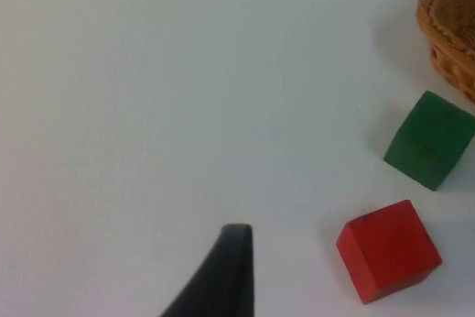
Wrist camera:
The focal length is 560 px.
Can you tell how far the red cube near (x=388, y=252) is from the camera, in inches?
~14.8 in
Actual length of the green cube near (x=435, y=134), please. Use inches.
~2.6 in
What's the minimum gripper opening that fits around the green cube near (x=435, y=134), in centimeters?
~4.7 cm
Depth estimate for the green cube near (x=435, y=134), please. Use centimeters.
~42.5 cm
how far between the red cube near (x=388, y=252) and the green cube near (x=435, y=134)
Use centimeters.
~10.2 cm
